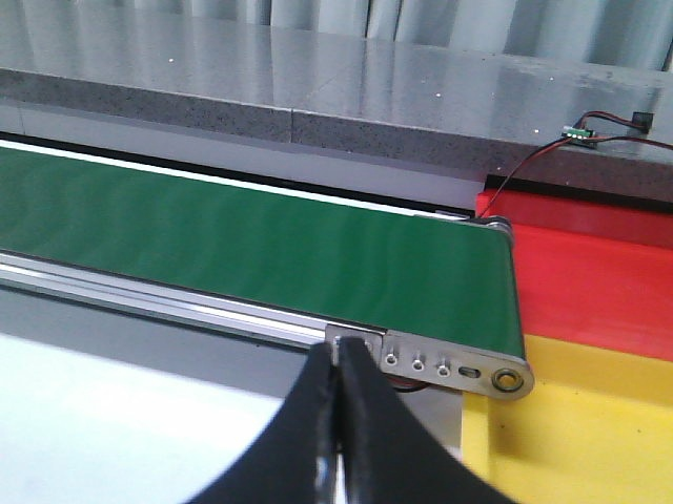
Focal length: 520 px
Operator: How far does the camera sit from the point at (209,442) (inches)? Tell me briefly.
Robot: The point at (209,442) sits 11.9 inches from the camera.
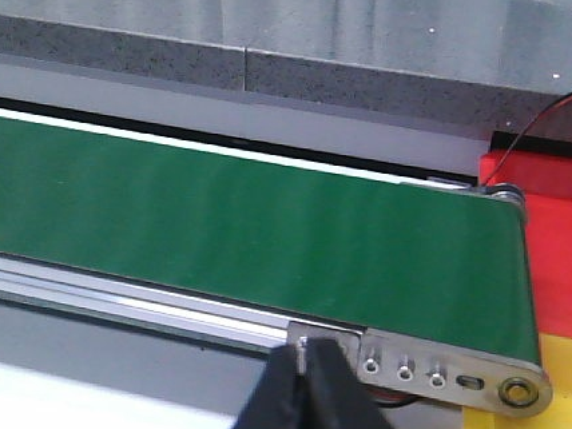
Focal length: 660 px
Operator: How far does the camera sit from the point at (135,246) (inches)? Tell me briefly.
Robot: The point at (135,246) sits 13.3 inches from the camera.
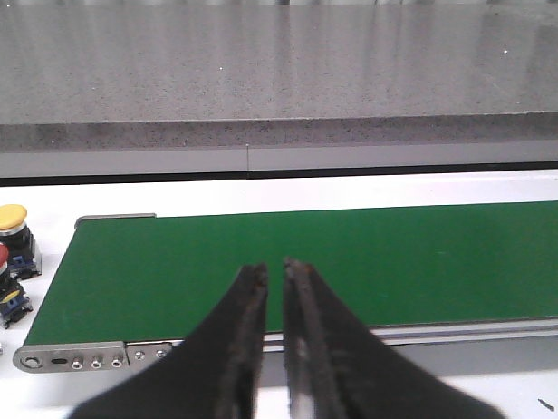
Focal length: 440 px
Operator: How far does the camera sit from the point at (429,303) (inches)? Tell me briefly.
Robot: The point at (429,303) sits 14.3 inches from the camera.
